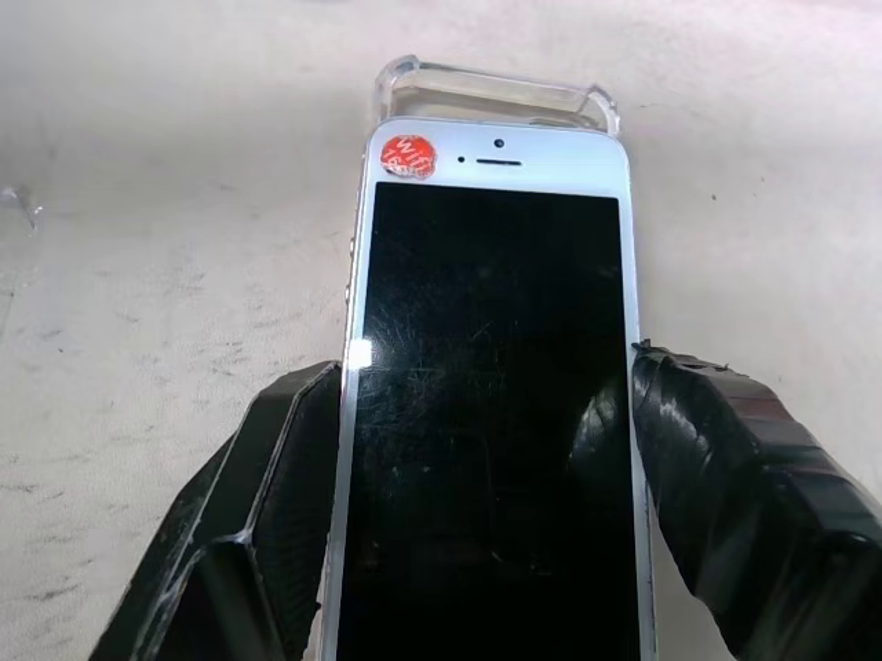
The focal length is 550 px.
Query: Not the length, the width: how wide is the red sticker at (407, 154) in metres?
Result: 0.011m
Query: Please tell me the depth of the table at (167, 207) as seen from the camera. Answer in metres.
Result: 0.114m
